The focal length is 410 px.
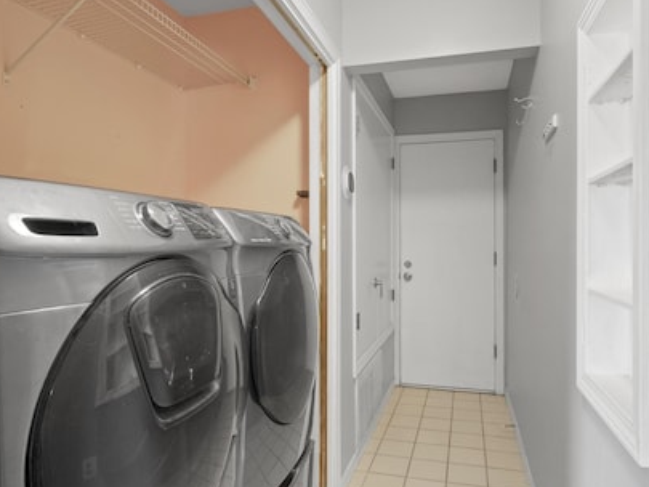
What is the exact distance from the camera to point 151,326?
744mm

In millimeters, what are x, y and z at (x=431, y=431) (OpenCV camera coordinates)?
(707, 1219, 2639)

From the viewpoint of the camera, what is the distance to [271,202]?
2.09 meters

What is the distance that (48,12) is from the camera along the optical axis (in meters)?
1.55

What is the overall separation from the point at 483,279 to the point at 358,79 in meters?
1.95

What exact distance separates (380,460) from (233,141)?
6.35 ft

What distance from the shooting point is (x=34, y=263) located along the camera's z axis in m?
0.58

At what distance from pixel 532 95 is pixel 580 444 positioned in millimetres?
1606

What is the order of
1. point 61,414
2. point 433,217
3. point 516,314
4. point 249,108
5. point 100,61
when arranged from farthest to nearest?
point 433,217 → point 516,314 → point 249,108 → point 100,61 → point 61,414

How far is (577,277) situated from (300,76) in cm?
156

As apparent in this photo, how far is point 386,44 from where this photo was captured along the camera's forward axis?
197cm

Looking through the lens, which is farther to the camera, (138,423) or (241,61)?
(241,61)

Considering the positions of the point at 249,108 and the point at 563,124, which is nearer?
the point at 563,124

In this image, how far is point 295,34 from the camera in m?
1.64

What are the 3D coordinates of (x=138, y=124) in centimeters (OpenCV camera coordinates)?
(-87, -57, 199)

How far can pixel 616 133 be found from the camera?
1060 mm

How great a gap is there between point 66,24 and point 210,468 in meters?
1.67

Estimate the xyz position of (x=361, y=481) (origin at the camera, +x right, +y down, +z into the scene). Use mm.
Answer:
(199, 1226, 2129)

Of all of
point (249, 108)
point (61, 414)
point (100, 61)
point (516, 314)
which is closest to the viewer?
point (61, 414)

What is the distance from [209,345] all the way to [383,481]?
168 centimetres

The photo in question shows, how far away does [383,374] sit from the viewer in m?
3.02

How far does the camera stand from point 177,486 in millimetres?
807
